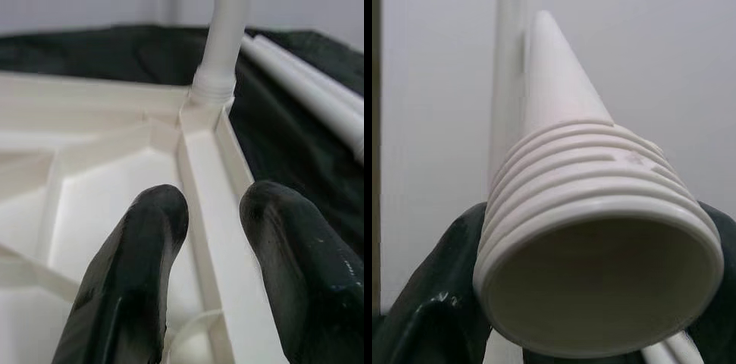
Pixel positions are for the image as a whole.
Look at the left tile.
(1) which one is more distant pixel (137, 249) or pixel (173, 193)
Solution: pixel (173, 193)
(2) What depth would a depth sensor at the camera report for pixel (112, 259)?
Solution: 2.5 in
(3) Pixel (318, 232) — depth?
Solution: 2.6 in
